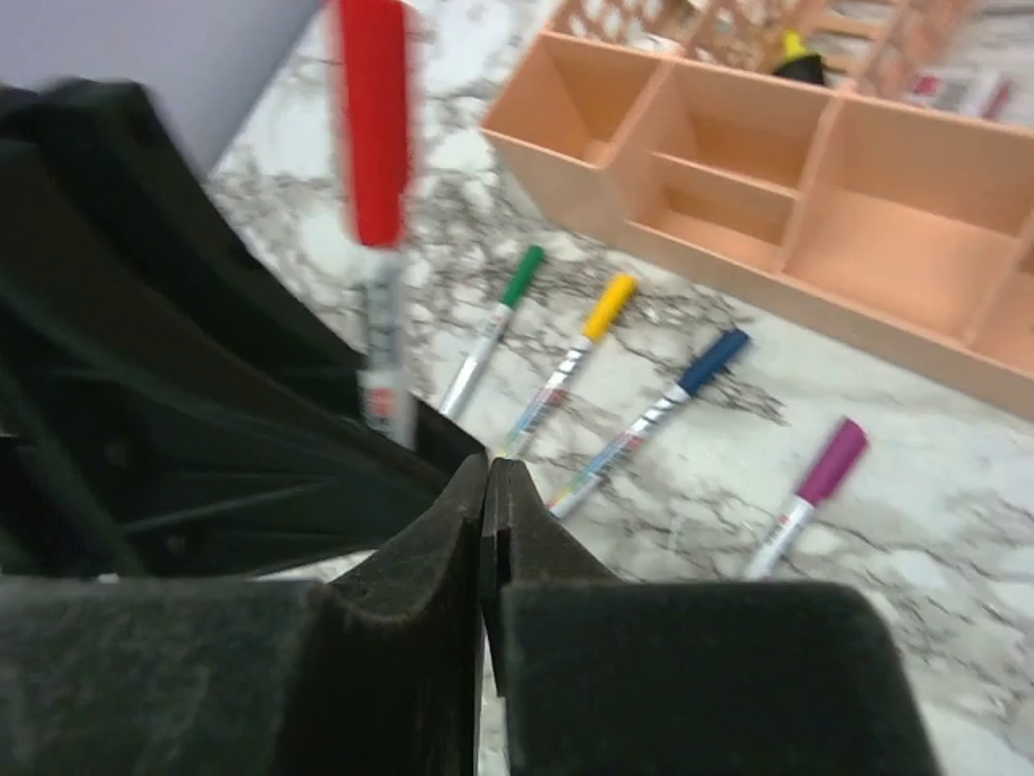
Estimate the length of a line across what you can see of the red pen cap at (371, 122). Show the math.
Real span ≈ 1.1 cm
Edges: (341, 124), (408, 121)
Span in pixels = √((408 - 341)² + (124 - 121)²) = 67 px
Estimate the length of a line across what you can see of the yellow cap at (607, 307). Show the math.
Real span ≈ 4.0 cm
Edges: (588, 336), (629, 276)
Span in pixels = √((629 - 588)² + (336 - 276)²) = 73 px
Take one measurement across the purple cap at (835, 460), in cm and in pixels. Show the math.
Real span ≈ 3.9 cm
Edges: (808, 500), (858, 427)
Span in pixels = √((858 - 808)² + (500 - 427)²) = 88 px
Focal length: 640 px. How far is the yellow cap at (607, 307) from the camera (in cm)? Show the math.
Depth = focal length × real span / span in pixels = 640 × 4.0 / 73 = 35.1 cm
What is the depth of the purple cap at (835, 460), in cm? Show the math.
Depth = focal length × real span / span in pixels = 640 × 3.9 / 88 = 28.4 cm
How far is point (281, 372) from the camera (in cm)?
15.0
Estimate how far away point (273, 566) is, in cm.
15.6
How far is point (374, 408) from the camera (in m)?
0.142
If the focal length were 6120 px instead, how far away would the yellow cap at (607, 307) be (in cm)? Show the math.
Depth = focal length × real span / span in pixels = 6120 × 4.0 / 73 = 335.3 cm
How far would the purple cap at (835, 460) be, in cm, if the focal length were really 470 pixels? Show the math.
Depth = focal length × real span / span in pixels = 470 × 3.9 / 88 = 20.8 cm
